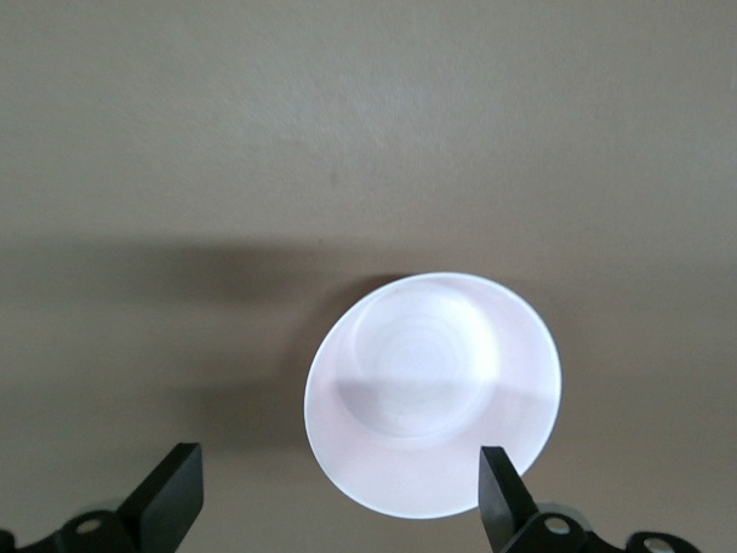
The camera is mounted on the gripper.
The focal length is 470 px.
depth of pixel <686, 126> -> approximately 9.7in
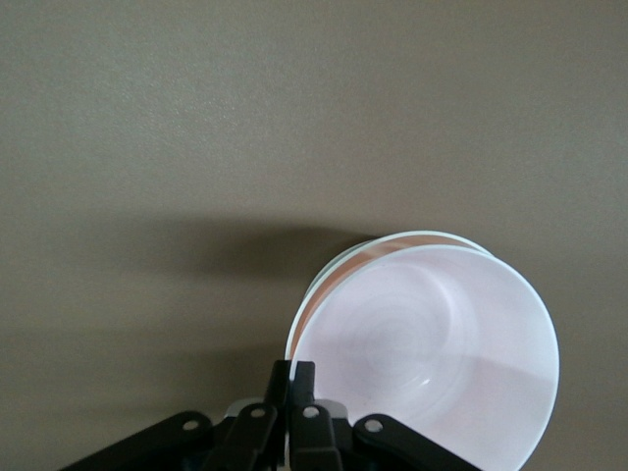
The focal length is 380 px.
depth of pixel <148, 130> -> approximately 7.0in
